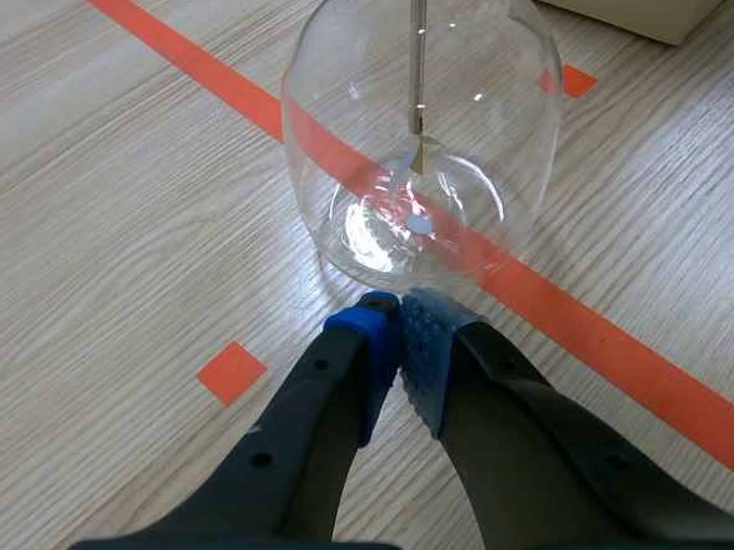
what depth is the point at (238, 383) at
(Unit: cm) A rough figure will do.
18cm
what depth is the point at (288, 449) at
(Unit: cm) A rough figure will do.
7cm
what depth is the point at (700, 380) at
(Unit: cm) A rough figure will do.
16cm
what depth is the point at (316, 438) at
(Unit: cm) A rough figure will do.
7cm
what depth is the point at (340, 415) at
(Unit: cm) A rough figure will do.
8cm
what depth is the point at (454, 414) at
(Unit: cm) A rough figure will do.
10cm
